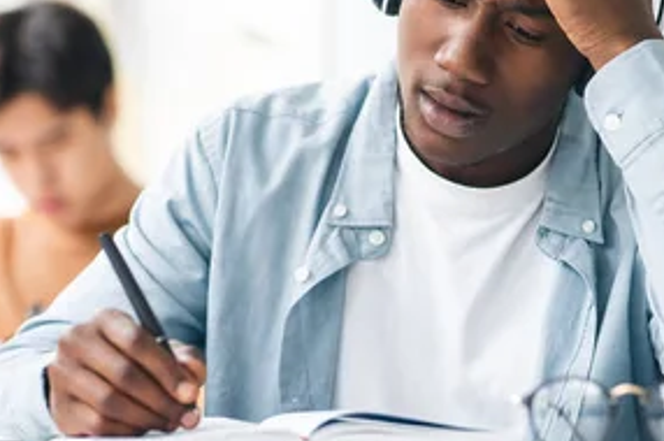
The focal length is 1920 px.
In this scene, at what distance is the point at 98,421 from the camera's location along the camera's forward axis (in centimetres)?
143

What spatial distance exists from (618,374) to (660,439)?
38 centimetres

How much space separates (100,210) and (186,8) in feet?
7.44

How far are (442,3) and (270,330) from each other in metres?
0.33

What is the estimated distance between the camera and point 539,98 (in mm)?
1756

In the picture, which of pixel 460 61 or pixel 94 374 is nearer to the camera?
pixel 94 374

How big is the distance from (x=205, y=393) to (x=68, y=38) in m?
1.79

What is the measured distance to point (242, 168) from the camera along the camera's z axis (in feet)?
5.93

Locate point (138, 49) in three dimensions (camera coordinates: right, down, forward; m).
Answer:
(-0.57, -0.50, 5.70)

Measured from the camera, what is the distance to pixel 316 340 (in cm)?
173

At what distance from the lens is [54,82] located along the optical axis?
11.3 ft

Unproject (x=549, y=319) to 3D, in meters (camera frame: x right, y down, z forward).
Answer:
(0.20, 0.09, 1.75)

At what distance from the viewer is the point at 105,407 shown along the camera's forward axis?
1.43 meters

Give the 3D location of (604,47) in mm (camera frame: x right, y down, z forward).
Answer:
(230, -146, 1618)

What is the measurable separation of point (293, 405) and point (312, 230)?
0.16m

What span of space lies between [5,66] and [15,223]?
1.17 ft

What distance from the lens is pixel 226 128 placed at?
6.03 feet

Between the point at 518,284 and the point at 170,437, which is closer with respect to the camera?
the point at 170,437

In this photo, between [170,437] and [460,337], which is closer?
[170,437]

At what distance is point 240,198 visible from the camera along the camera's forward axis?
1.79m

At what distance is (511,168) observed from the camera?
6.01 feet
